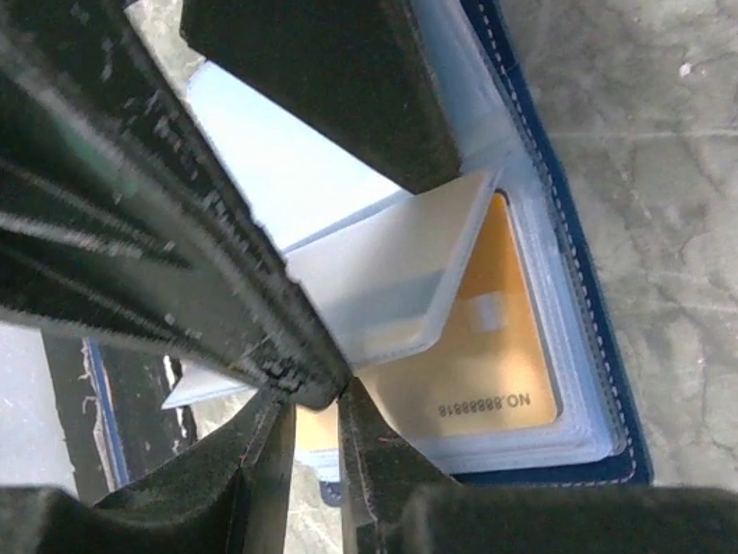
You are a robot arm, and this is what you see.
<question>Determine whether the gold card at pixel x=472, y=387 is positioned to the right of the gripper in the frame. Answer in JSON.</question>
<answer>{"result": true}</answer>
